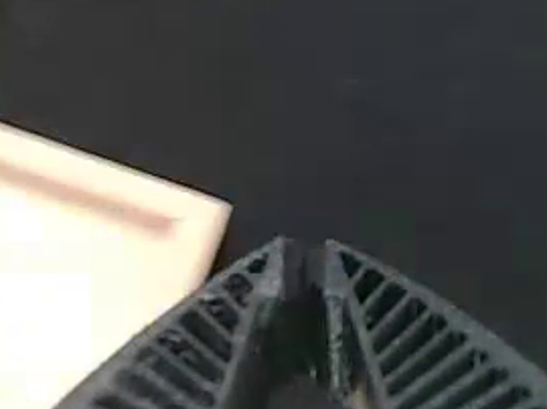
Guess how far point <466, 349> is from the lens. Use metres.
0.103 m
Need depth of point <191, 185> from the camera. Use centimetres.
25.8 cm
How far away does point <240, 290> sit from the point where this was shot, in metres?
0.120 m
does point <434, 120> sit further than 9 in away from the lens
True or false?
true
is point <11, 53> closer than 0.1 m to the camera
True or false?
false
